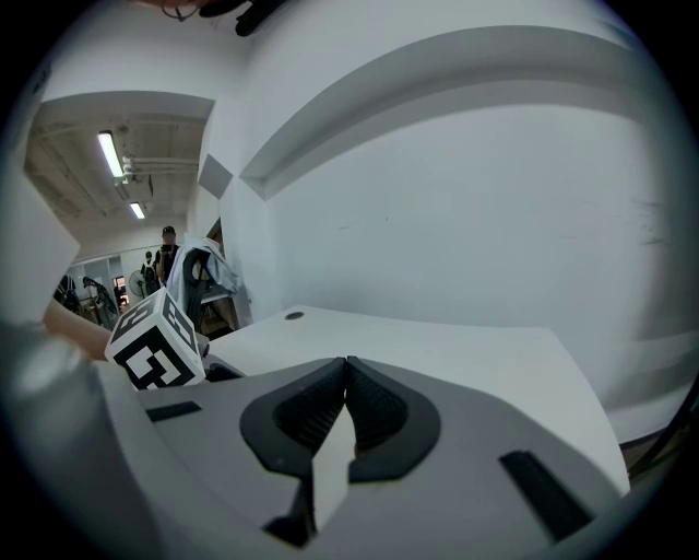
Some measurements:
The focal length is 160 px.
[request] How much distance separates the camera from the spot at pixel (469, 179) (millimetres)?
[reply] 345
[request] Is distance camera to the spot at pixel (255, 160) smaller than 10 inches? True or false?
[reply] False
